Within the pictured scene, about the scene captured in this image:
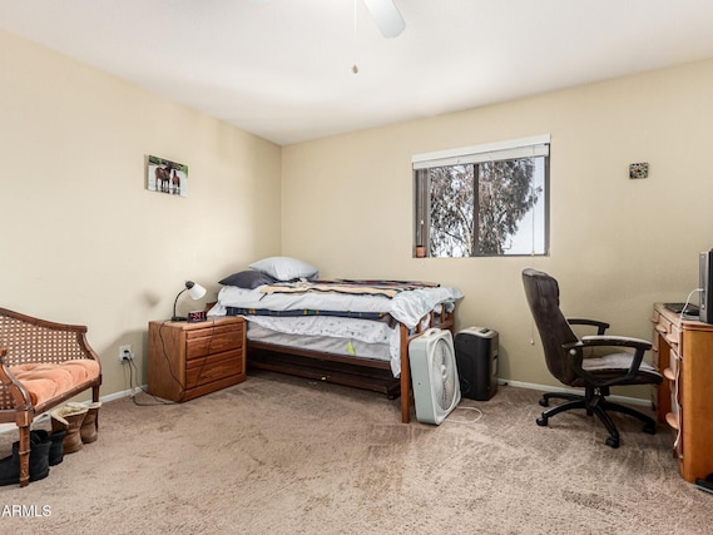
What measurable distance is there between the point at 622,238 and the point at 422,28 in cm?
215

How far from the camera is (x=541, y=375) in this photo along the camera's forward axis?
3.28 metres

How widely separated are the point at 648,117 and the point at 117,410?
14.7ft

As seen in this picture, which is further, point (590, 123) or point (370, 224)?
point (370, 224)

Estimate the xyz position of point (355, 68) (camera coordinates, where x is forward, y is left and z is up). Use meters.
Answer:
(2.57, 0.01, 1.32)

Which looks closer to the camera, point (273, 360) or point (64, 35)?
point (64, 35)

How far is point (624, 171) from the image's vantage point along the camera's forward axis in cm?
296

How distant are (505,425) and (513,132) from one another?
2.43 meters

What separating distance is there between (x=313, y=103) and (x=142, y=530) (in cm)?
326

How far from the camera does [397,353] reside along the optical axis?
2.66 m

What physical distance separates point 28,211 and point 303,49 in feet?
7.00

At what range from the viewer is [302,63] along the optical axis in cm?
286

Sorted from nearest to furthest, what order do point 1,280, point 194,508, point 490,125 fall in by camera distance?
point 194,508 < point 1,280 < point 490,125

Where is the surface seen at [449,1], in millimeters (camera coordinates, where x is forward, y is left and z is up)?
(2161, -520, 1487)

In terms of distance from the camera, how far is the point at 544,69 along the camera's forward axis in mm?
2862

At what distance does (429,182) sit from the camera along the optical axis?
12.9 ft

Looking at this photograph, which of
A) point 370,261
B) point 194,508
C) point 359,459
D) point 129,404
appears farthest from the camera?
point 370,261

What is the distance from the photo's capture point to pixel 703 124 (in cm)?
272

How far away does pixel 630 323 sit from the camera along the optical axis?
2.94 metres

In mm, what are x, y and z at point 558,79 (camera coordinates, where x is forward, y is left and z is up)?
(3019, -1587, 1477)

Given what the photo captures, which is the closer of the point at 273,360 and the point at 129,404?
the point at 129,404

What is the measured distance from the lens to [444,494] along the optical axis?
1.77 metres

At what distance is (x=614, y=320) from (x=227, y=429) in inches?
116
